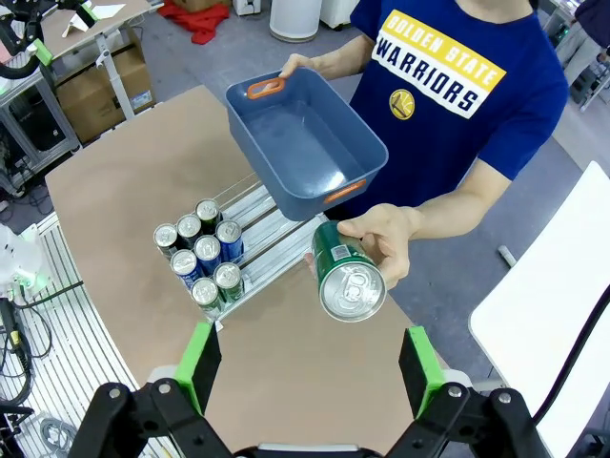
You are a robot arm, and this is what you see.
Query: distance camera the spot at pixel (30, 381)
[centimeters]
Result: From where the picture was taken, the spot at pixel (30, 381) is about 70.8 cm away.
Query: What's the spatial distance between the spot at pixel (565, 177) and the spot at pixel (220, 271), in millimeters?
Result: The estimated distance from the spot at pixel (220, 271) to the spot at pixel (565, 177) is 2538 mm.
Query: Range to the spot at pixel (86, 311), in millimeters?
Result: The range from the camera to the spot at pixel (86, 311) is 823 mm.
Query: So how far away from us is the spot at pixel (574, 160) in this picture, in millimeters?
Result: The range from the camera to the spot at pixel (574, 160) is 2034 mm.
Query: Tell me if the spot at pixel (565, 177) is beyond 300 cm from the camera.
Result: No.
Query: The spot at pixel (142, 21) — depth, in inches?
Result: Seen from the camera, the spot at pixel (142, 21) lies at a depth of 109.2 in.
